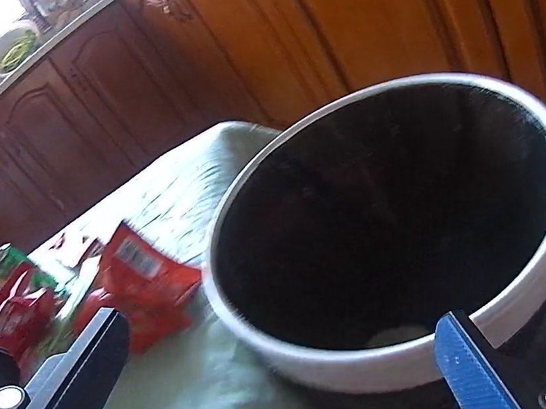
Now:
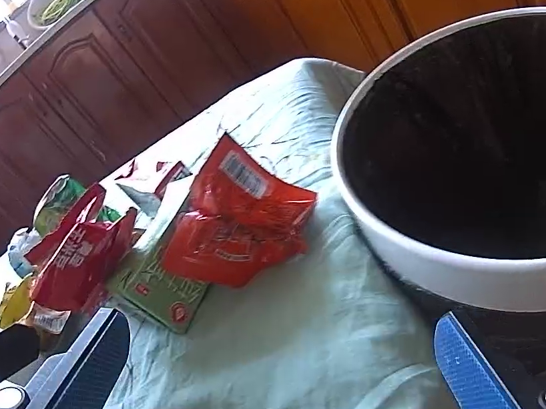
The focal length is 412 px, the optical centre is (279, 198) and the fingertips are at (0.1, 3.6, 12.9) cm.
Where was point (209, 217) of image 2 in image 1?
[108, 296]
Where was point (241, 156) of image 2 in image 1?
[135, 242]
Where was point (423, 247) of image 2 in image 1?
[268, 340]
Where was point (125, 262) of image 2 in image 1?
[49, 330]
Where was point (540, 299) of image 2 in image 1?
[378, 382]
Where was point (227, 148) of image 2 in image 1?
[123, 236]
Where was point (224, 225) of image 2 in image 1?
[121, 303]
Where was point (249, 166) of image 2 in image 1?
[144, 250]
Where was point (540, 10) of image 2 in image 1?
[426, 79]
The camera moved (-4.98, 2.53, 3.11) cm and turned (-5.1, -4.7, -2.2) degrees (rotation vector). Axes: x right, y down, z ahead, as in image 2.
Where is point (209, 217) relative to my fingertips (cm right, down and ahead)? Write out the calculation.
Match in image 1: (108, 296)
Lens distortion: too large to triangulate
Estimated depth ≈ 21.1 cm
Right of the camera = (x - centre x) × depth / focal length = (209 - 279) × 21.1 / 412 = -3.6 cm
Down from the camera = (y - centre y) × depth / focal length = (217 - 198) × 21.1 / 412 = 1.0 cm
Offset = (right, down, depth) - fingertips = (-3.6, 1.0, 21.1) - (0.1, 3.6, 12.9) = (-3.7, -2.6, 8.2) cm
If I closed now, would that point be between the fingertips? no
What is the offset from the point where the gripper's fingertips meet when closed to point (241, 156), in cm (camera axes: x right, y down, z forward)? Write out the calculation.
Match in image 1: (135, 242)
Lens distortion: too large to triangulate
Estimated depth ≈ 22.8 cm
Right of the camera = (x - centre x) × depth / focal length = (241 - 279) × 22.8 / 412 = -2.1 cm
Down from the camera = (y - centre y) × depth / focal length = (156 - 198) × 22.8 / 412 = -2.3 cm
Offset = (right, down, depth) - fingertips = (-2.1, -2.3, 22.8) - (0.1, 3.6, 12.9) = (-2.2, -5.9, 9.9) cm
If I closed now, would that point be between the fingertips? no
